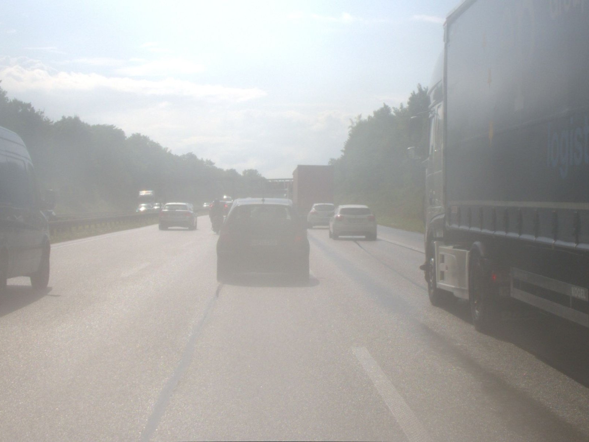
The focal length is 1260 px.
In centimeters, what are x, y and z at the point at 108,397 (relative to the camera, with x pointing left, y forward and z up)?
(145, 978, -136)

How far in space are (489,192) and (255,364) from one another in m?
4.08

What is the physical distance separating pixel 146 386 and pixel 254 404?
3.99 ft

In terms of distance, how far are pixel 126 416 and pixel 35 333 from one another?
5.83m

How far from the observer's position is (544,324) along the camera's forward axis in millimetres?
13630

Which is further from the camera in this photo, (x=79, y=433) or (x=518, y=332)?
(x=518, y=332)

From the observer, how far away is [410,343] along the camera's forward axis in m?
13.9

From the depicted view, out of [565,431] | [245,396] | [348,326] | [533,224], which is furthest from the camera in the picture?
[348,326]

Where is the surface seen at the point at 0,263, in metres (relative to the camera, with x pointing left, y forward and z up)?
(4.01, 17.17, -0.58)

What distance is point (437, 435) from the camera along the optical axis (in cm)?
830

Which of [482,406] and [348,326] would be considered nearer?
[482,406]

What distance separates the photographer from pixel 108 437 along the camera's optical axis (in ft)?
26.9

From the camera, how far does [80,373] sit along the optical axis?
37.1ft

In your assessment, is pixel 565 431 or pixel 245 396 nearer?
pixel 565 431

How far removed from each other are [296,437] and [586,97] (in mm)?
3723

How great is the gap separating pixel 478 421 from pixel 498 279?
18.9ft

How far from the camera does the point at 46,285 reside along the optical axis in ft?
67.6

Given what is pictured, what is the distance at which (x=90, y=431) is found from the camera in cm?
838

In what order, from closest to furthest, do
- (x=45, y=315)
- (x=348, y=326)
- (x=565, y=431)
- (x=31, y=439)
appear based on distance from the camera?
(x=31, y=439)
(x=565, y=431)
(x=348, y=326)
(x=45, y=315)

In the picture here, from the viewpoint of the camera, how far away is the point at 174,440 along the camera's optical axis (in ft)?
26.7

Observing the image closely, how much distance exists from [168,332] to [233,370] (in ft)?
10.6

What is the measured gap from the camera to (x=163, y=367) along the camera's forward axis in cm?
1180

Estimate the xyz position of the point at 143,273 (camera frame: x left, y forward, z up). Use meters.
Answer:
(3.18, 26.48, -1.10)
